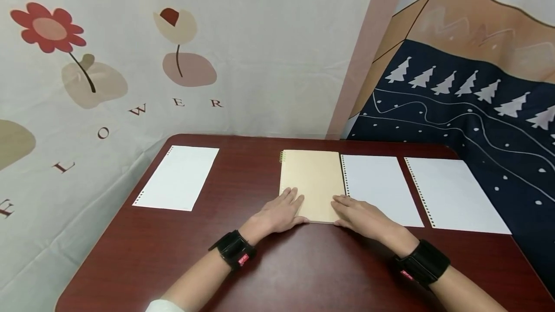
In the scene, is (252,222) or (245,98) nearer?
(252,222)

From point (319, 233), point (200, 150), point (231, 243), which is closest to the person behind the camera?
point (231, 243)

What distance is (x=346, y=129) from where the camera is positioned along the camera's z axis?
2.270 ft

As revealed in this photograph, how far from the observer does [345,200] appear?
20.04 inches

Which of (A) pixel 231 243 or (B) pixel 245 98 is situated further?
(B) pixel 245 98

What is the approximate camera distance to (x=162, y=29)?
46.5 centimetres

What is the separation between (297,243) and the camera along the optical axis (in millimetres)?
483

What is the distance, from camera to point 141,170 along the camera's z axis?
26.52 inches

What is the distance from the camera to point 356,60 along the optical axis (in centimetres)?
48.6

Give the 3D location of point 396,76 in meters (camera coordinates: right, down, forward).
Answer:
(0.311, -0.228, 0.526)

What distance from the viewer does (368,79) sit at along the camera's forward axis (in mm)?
533

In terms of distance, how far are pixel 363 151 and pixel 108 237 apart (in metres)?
0.773

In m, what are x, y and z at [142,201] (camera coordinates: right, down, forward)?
(-0.384, 0.147, 0.575)

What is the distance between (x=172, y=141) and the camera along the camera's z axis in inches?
29.16

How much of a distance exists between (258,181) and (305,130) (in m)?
0.257

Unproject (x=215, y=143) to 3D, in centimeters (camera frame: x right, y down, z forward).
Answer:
(-22.7, -5.0, 74.4)

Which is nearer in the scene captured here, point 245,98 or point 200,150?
point 245,98

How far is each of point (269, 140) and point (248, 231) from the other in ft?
1.340

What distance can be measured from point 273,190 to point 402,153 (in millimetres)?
442

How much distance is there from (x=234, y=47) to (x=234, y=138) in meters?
0.357

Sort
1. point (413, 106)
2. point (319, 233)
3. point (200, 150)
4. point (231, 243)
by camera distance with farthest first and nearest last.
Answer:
point (200, 150) > point (413, 106) > point (319, 233) > point (231, 243)

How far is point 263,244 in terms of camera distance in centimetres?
48.3

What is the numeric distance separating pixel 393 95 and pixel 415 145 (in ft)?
0.799
